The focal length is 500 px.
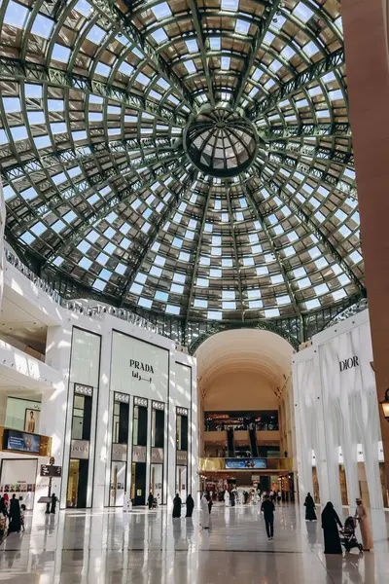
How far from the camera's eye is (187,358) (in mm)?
53969

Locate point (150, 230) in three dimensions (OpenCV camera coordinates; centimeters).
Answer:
(-422, -589, 4722)

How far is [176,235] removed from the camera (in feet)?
160

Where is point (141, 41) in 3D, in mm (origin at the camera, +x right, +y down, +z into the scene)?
(-3088, -14590, 28844)

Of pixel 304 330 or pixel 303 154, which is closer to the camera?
pixel 303 154

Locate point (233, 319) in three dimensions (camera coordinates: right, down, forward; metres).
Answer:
(4.69, 3.30, 58.97)

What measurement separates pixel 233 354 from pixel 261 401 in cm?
1466

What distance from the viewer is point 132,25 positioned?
1106 inches

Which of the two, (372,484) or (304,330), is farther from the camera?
(304,330)

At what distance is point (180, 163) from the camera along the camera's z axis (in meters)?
40.1

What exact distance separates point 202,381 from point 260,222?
3176 cm

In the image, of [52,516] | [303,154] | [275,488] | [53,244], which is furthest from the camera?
[275,488]

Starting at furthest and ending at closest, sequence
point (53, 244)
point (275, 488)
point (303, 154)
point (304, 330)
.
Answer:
1. point (275, 488)
2. point (304, 330)
3. point (53, 244)
4. point (303, 154)

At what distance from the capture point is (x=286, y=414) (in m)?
68.7

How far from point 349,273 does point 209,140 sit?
63.7 ft

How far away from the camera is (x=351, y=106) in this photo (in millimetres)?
6762

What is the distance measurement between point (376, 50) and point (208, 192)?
3839 cm

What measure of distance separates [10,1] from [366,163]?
25.7 metres

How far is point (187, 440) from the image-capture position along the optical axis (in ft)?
167

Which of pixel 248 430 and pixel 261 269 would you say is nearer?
pixel 261 269

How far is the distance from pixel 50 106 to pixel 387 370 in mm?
31536

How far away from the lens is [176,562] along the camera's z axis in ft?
38.7

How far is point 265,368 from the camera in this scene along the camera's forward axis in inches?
2874
